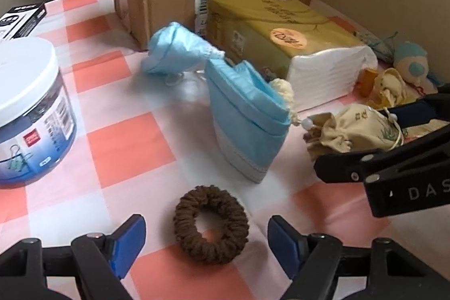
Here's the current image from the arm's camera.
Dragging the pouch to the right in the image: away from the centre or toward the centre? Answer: away from the centre
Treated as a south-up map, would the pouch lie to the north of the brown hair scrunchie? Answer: no
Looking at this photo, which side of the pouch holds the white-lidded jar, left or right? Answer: left
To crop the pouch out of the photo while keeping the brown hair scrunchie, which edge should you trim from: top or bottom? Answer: top
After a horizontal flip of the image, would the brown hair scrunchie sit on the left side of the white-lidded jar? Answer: yes
